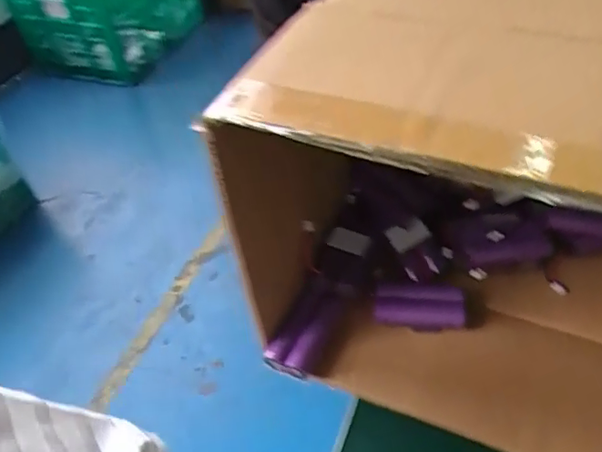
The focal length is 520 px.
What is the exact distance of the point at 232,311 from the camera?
129.3 centimetres

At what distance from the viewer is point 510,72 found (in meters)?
0.23

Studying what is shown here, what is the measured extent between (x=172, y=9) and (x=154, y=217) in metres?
0.98

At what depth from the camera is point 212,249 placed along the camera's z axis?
1.42 m

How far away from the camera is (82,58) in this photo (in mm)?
2104

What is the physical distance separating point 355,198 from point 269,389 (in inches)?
33.10

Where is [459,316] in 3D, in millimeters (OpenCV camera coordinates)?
(117, 67, 376)

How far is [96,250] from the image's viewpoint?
1557 millimetres

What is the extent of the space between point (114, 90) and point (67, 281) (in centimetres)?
80.1

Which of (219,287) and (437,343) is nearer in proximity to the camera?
(437,343)

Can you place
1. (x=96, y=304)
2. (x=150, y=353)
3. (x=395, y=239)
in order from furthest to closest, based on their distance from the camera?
(x=96, y=304) → (x=150, y=353) → (x=395, y=239)

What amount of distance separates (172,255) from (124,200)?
277mm

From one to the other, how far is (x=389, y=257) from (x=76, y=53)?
6.760 feet

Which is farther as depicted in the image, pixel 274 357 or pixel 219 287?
pixel 219 287

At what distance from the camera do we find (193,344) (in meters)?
1.28

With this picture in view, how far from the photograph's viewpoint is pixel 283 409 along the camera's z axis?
3.822ft

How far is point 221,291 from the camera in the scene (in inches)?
52.66

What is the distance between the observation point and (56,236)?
1602 mm

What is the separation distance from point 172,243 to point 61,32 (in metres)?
1.10

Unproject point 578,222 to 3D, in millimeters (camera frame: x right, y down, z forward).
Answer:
(216, -2, 385)

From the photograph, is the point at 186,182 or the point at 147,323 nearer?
the point at 147,323

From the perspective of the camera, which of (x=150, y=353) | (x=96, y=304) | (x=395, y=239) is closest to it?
(x=395, y=239)

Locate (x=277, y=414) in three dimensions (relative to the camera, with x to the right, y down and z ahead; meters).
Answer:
(-0.050, 0.417, 1.167)
